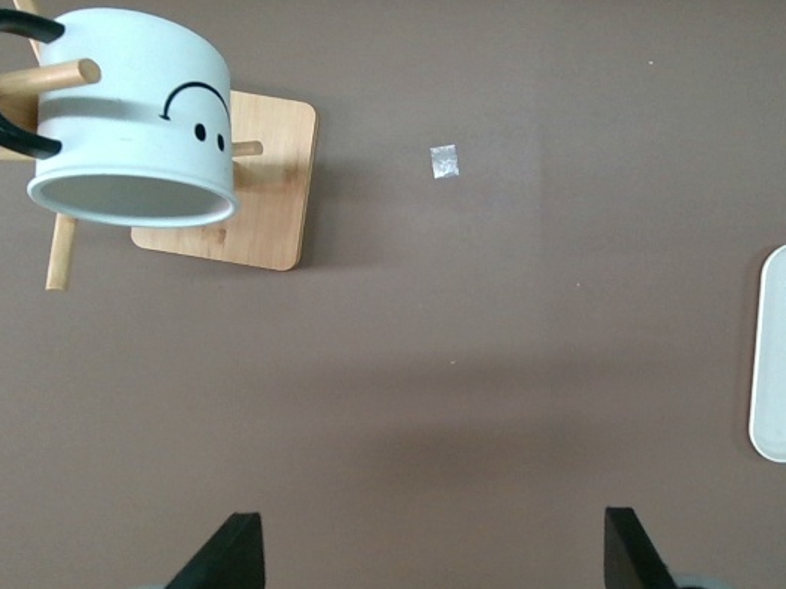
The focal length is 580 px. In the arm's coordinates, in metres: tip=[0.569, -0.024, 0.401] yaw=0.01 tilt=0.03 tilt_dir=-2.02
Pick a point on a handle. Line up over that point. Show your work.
Handle: pixel (26, 24)
Spot straight below the gripper: (469, 320)
Gap right in the image ≈ -0.188 m
Gap up in the image ≈ 0.180 m
Image right, in the arm's axes = (cos(yaw), sin(yaw)) = (cos(0.01), sin(0.01)) = (1.000, 0.010)
Image up, in the arm's axes = (-sin(yaw), cos(yaw)) = (-0.010, 1.000)
Move = gap right × image right + gap up × image up = -0.188 × (1.000, 0.010) + 0.180 × (-0.010, 1.000) = (-0.190, 0.178) m
Target = tip + move = (0.569, -0.024) + (-0.190, 0.178) = (0.379, 0.154) m
Distance to move = √((-0.190)² + 0.178²) = 0.260 m
Already lined up (within 0.02 m)? 0.260 ≥ 0.02, so no
